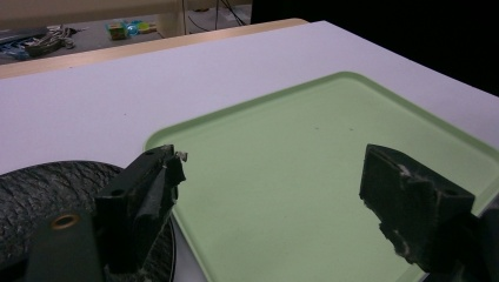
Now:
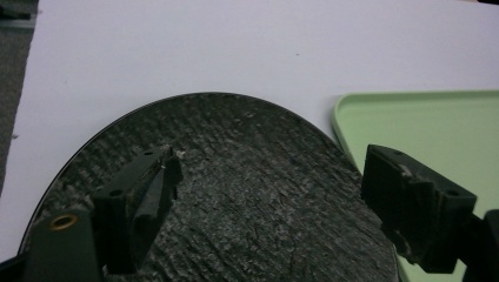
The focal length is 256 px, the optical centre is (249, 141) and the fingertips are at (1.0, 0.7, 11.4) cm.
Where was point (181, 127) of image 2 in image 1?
out of view
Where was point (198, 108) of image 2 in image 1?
[1, 186]
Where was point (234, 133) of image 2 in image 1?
[40, 195]
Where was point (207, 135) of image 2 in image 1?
[12, 205]
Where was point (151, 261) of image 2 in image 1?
out of view
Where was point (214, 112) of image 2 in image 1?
[18, 185]
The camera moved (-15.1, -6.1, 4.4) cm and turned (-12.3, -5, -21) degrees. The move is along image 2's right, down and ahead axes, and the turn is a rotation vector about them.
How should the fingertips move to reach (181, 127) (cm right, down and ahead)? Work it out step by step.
Match in image 1: out of view, so can't triangulate
Estimated depth ≈ 18.5 cm
Right of the camera = (x - centre x) * depth / focal length = (181 - 249) * 18.5 / 256 = -4.9 cm
Down from the camera = (y - centre y) * depth / focal length = (127 - 141) * 18.5 / 256 = -1.0 cm
Offset = (right, down, depth) - fingertips = (-4.9, -1.0, 18.5) - (1.0, 0.7, 11.4) = (-5.9, -1.7, 7.1) cm
Between the fingers? no
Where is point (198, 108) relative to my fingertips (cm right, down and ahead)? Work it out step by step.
Match in image 1: (1, 186)
Lens distortion: small
Without the rotation = (1, 186) rotated by (12.3, 5, 21) degrees = (46, 48)
Disparity in x = 46 - 198 = -152 px
Pixels from centre = 46 - 249 = -203 px
Depth = (focal length * move right - pixels from centre * move ahead) / disparity = (256 * (-15.1) - (-203) * 4.4) / (-152) = (-3865.6 - (-893.2)) / (-152) = -2972.4 / (-152) = 19.6 cm
Right of the camera = (x - centre x) * depth / focal length = (198 - 249) * 19.6 / 256 = -3.9 cm
Down from the camera = (y - centre y) * depth / focal length = (108 - 141) * 19.6 / 256 = -2.5 cm
Offset = (right, down, depth) - fingertips = (-3.9, -2.5, 19.6) - (1.0, 0.7, 11.4) = (-4.9, -3.2, 8.2) cm
Between the fingers? no
